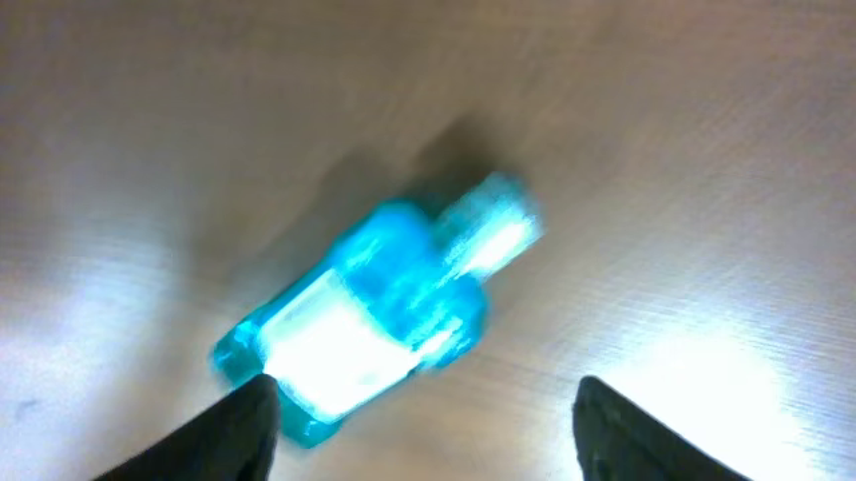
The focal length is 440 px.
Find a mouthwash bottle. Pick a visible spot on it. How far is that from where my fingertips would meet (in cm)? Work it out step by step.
Where the fingertips would meet: at (423, 398), depth ≈ 9.5 cm
Mouthwash bottle: at (376, 321), depth ≈ 17.1 cm
Ahead = object depth − fingertip depth = 17.1 − 9.5 = 7.6 cm
Right of the fingertips ≈ -1.9 cm
Down from the fingertips ≈ -0.2 cm
Distance = √(ahead² + right² + down²) = √(7.6² + (-1.9)² + (-0.2)²) = 7.8 cm
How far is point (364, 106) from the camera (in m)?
0.194
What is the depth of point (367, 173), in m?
0.203
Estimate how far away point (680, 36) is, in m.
0.157
